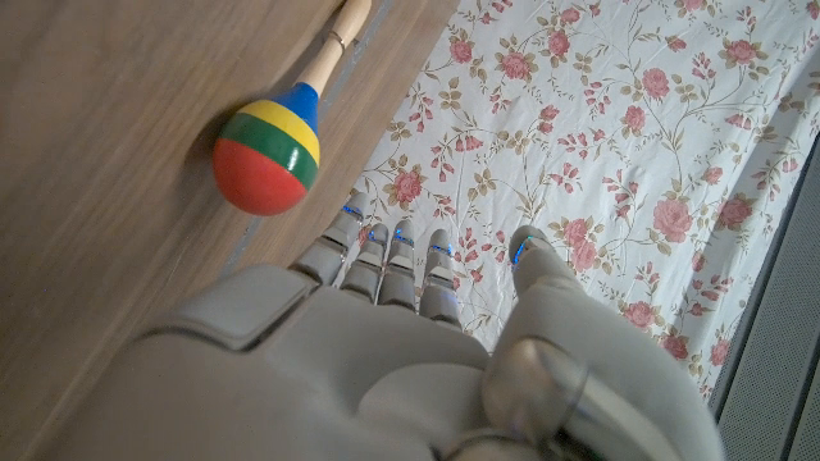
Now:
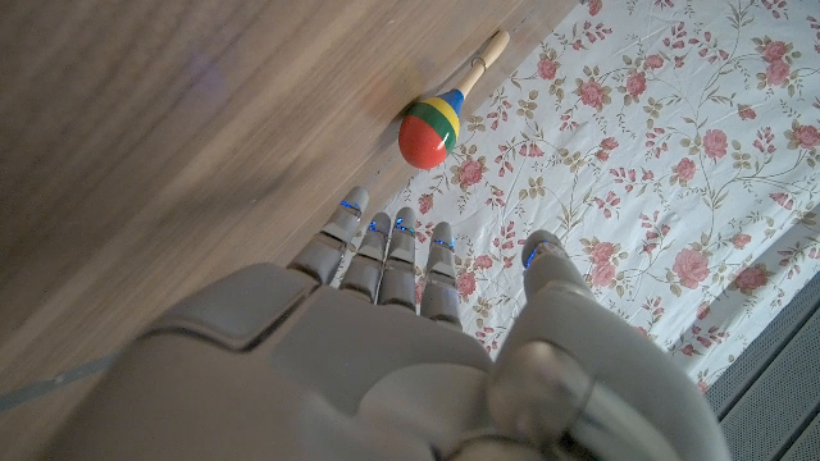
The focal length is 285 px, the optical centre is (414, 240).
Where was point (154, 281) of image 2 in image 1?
out of view
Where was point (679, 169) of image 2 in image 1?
[628, 119]
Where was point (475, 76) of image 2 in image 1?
[331, 58]
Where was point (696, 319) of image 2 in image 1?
[694, 273]
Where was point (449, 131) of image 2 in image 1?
[295, 148]
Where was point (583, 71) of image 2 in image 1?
[500, 43]
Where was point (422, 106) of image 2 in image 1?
[237, 120]
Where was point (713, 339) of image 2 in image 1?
[718, 290]
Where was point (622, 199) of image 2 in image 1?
[579, 167]
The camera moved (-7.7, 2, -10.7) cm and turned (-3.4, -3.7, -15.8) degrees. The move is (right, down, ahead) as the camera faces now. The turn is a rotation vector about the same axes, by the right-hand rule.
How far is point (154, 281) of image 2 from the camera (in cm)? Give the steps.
Same point in image 1: out of view, so can't triangulate
Depth ≈ 16.7 cm
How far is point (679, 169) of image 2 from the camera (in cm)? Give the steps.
Same point in image 1: (628, 119)
Lens distortion: small, but non-square pixels can throw off triangulation
Depth ≈ 67.2 cm
